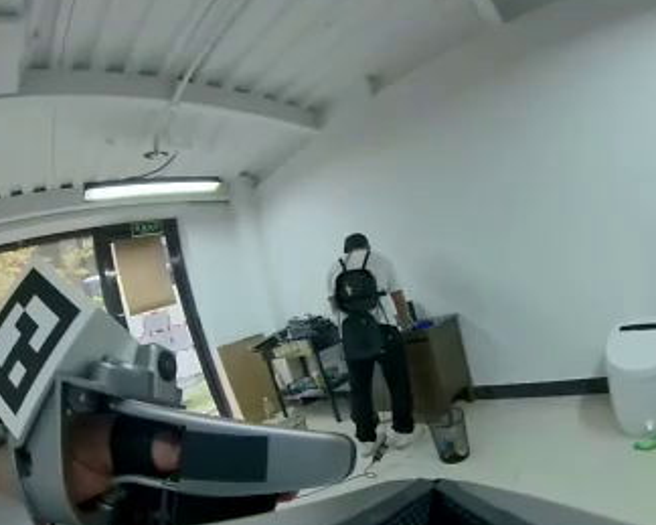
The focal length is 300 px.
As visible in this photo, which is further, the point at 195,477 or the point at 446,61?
the point at 446,61

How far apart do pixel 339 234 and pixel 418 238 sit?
873 millimetres

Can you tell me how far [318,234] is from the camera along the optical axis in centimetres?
321.4

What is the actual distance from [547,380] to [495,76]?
218.7cm

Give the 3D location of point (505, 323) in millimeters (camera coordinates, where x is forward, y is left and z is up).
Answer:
(1857, -1220, -393)

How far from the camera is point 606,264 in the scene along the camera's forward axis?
1.347 m

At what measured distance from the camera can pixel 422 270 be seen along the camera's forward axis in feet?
7.723

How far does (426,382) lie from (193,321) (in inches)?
111.88

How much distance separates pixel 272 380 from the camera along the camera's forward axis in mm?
3316

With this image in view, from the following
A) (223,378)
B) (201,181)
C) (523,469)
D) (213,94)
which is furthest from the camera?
(223,378)

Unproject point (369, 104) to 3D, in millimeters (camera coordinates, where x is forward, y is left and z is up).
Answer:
(2624, -290, 1368)

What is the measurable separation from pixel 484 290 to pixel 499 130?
3.684 feet

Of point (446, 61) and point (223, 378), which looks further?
point (223, 378)

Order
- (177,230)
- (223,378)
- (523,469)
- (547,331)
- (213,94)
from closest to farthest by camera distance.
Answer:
1. (523,469)
2. (547,331)
3. (213,94)
4. (223,378)
5. (177,230)

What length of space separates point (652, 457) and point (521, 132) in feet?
6.703

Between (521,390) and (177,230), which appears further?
(177,230)

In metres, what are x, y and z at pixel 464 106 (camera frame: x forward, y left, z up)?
(2.005, -0.885, 1.159)

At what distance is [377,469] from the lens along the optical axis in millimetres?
1599

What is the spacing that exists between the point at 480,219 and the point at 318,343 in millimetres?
1774

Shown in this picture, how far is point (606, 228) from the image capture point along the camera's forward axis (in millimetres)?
1346

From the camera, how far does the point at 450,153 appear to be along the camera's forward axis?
2.108 metres

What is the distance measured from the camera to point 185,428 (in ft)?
0.383

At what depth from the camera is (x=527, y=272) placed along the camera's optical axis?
5.685 ft
